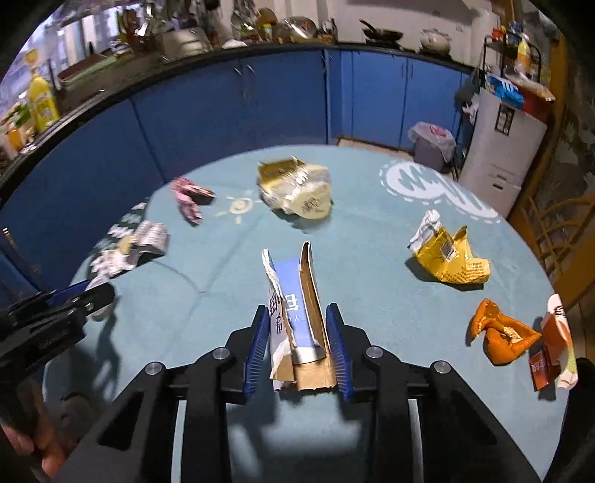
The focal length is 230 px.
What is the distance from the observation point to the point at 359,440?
0.09 metres

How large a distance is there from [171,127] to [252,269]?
0.45 m

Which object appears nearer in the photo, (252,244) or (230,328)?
(230,328)

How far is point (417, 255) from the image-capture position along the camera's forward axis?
145 mm

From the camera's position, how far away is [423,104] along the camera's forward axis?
1110 millimetres

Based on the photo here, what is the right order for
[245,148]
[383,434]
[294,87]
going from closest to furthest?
[383,434], [245,148], [294,87]

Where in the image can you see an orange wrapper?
[498,334]

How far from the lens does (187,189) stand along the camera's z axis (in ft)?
0.71

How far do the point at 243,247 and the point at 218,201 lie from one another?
3.05 inches

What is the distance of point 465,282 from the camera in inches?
5.37

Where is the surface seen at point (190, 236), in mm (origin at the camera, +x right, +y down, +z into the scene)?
(-101, -15, 200)

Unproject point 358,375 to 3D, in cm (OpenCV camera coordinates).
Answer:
(2.1, 4.2, 6.7)

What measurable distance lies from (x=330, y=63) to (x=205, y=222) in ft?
4.44

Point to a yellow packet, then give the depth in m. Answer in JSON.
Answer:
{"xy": [446, 256], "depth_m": 0.144}

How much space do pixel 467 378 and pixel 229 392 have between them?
144mm

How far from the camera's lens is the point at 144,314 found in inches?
5.87

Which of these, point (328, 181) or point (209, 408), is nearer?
point (209, 408)

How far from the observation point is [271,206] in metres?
0.21

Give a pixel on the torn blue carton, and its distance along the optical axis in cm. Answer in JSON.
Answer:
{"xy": [294, 308], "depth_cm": 11.9}

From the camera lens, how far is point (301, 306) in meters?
0.12
